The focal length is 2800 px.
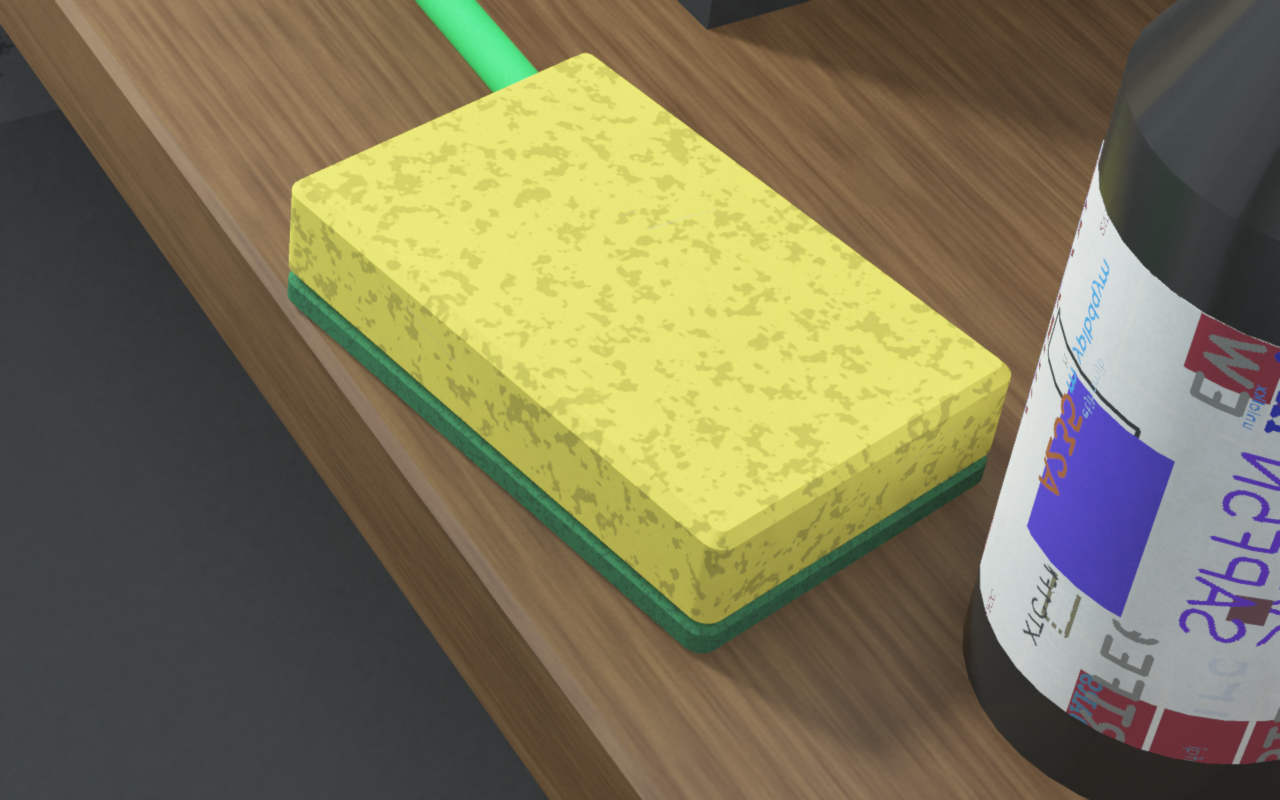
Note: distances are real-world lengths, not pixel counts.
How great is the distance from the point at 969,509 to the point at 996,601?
0.045 m

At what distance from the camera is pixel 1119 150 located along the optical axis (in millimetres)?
379

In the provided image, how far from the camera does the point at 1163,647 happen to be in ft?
1.338

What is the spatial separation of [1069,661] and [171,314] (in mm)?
1323

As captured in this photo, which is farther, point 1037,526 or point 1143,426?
point 1037,526

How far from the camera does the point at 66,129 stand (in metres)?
1.811

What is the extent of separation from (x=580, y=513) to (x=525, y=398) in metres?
0.021

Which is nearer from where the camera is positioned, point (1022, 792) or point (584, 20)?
point (1022, 792)

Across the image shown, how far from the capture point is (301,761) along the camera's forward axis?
1455 millimetres

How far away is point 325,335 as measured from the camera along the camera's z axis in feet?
1.609

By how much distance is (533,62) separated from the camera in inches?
21.89

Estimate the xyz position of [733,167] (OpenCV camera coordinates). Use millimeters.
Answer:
(17, -41, 495)

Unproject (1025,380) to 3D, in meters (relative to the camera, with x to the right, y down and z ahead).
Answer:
(0.069, -0.004, 0.504)

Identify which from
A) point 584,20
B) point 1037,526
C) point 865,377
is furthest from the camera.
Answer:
point 584,20

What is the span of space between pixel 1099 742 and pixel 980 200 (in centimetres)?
14.7

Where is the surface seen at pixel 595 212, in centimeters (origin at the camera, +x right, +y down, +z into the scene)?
(-0.8, -3.2, 48.2)

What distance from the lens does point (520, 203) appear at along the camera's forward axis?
1.578 feet

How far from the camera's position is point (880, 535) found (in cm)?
46.5

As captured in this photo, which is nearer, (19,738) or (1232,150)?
(1232,150)

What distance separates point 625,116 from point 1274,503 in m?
0.162

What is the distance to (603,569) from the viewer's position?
0.454 meters

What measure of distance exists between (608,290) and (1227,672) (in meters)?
0.123

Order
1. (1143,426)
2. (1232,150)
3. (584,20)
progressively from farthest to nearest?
(584,20)
(1143,426)
(1232,150)
